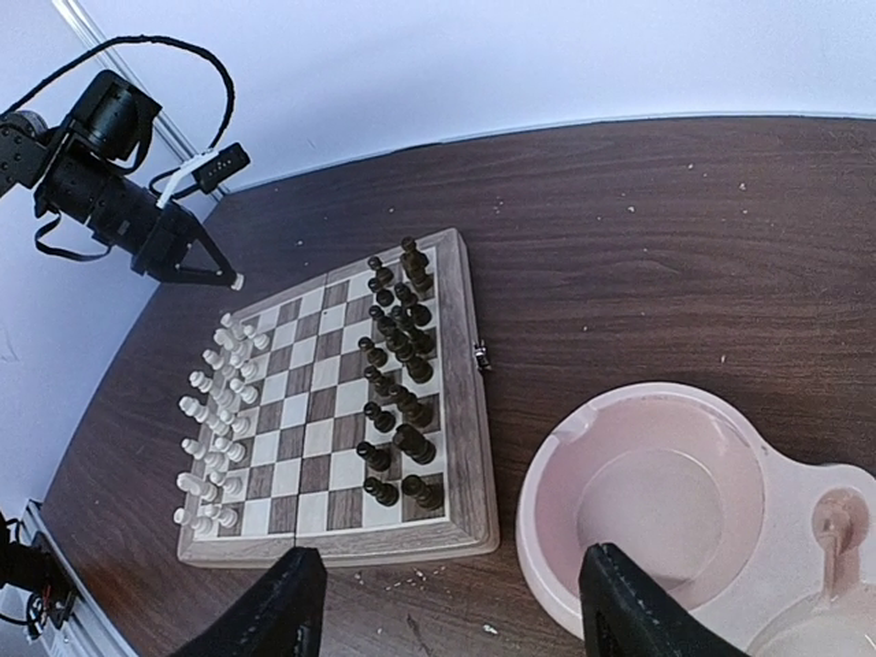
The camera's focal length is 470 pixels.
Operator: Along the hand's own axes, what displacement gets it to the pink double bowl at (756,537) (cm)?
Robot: 14.6 centimetres to the right, then 7.4 centimetres down, then 5.4 centimetres forward.
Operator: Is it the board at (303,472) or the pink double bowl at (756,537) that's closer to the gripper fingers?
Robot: The pink double bowl.
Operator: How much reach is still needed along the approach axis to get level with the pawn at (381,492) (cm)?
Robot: 15.1 centimetres.
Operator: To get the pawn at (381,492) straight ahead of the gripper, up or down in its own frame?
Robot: Down.
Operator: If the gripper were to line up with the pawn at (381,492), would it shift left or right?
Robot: Left.
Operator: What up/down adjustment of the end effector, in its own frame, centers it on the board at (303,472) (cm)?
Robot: 15.1 centimetres down.
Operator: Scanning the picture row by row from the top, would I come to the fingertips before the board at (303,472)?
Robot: No.
